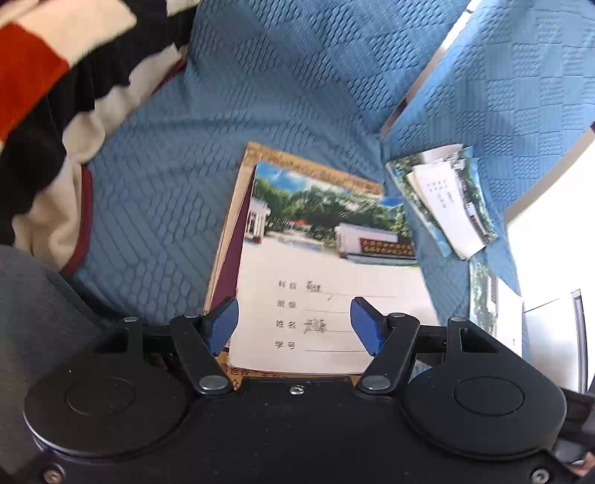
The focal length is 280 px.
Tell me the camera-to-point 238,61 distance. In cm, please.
Depth: 36.3 cm.

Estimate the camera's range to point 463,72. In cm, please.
Roughly 30.3 cm from the viewpoint.

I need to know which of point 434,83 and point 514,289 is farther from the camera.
Point 514,289 is the more distant one.

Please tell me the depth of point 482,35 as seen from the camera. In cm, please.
Estimated at 24.6 cm.

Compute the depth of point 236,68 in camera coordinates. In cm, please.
Close to 36.9 cm.

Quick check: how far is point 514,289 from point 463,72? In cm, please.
My estimate is 42.1 cm.

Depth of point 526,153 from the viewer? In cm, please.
39.4 cm from the camera.

